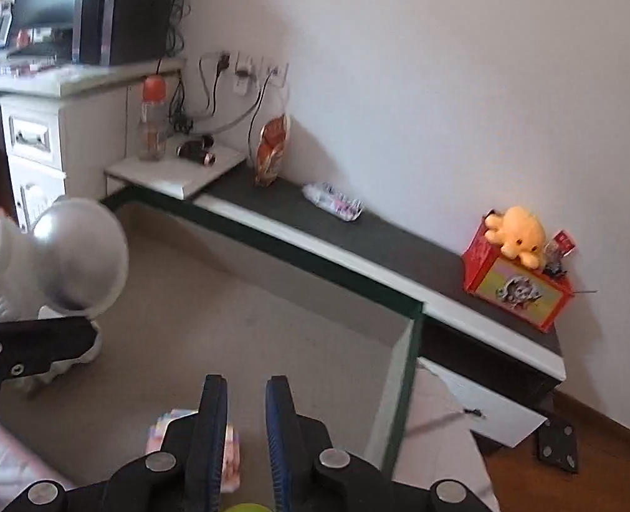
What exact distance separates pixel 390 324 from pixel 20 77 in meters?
1.094

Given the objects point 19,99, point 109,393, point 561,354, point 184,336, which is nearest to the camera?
point 109,393

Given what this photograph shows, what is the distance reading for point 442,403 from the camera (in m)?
0.288

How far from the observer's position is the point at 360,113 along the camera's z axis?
43.52 inches

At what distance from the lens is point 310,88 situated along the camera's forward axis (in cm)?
110.8

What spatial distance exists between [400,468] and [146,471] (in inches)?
8.58

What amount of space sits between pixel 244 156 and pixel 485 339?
929 mm

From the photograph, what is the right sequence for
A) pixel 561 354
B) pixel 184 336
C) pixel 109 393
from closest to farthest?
pixel 109 393 < pixel 184 336 < pixel 561 354

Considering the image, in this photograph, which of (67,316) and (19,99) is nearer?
(67,316)

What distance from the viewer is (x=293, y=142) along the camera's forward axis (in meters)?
1.210

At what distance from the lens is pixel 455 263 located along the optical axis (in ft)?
3.784

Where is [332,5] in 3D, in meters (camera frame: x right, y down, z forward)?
(0.086, -0.734, 0.960)

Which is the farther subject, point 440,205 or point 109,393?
point 440,205

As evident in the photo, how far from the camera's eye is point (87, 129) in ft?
2.814

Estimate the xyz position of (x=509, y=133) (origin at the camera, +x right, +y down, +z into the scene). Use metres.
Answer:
(0.587, -0.365, 0.996)

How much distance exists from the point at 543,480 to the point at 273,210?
134.9cm

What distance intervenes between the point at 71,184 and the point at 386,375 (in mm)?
972

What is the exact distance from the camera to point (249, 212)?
1040mm

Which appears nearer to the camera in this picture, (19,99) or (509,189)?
(19,99)

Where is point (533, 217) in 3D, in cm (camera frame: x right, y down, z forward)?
(60.8, -11.6, 93.8)

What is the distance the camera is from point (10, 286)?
9.7 cm

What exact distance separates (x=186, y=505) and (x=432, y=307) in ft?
3.075

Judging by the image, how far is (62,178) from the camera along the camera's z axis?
2.781ft
